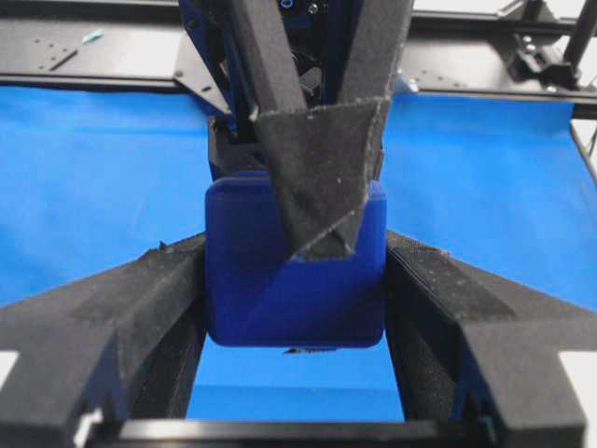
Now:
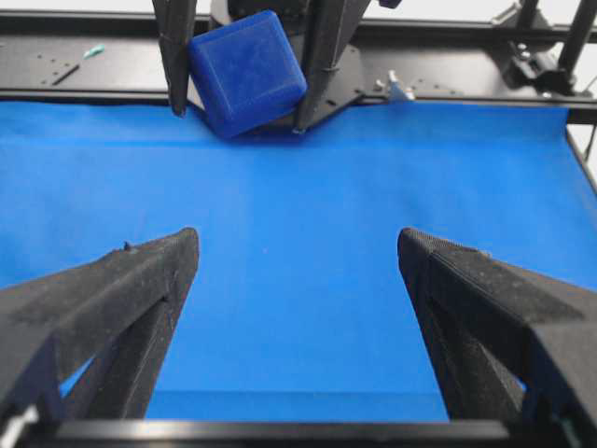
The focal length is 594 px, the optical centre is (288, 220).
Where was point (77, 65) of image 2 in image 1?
[76, 51]
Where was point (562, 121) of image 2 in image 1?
[567, 116]
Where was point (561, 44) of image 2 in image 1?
[566, 37]
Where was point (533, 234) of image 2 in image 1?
[535, 231]
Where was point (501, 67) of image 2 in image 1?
[506, 60]
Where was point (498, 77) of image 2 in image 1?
[503, 69]
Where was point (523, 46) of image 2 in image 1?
[529, 38]
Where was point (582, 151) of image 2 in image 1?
[586, 146]
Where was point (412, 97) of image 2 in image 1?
[416, 89]
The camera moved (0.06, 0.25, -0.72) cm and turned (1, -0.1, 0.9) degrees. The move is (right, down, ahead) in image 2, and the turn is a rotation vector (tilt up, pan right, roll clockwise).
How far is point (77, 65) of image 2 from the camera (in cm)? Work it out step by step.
In image 1: (76, 51)
Lens distortion: small
Corrected for the turn = (76, 51) rotated by (-1, 0.1, -0.9) degrees = (76, 66)
Disparity in x = 76 − 77 = -1 px, too small to triangulate
Depth by eye ≈ 68.0 cm
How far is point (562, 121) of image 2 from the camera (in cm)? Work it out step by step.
In image 1: (567, 116)
Lens distortion: small
Corrected for the turn = (567, 116) rotated by (-1, 0.1, -0.9) degrees = (566, 122)
Disparity in x = 566 − 562 = 4 px, too small to triangulate
Depth by eye ≈ 61.0 cm
